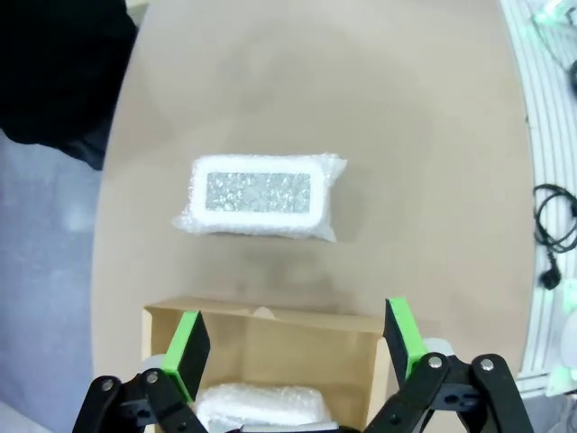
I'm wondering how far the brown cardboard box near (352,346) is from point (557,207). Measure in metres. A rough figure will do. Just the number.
0.49
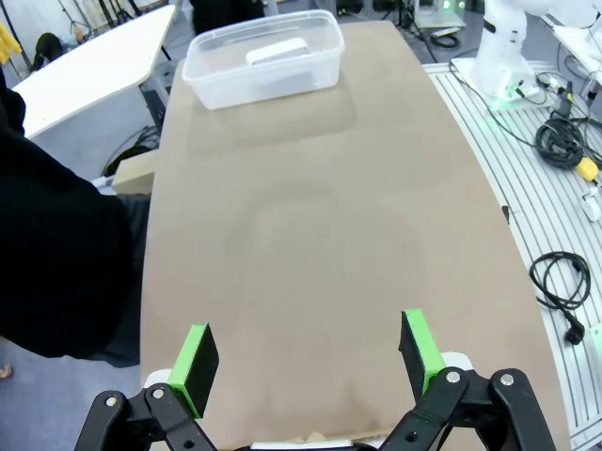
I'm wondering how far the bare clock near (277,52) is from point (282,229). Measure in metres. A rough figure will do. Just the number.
0.39
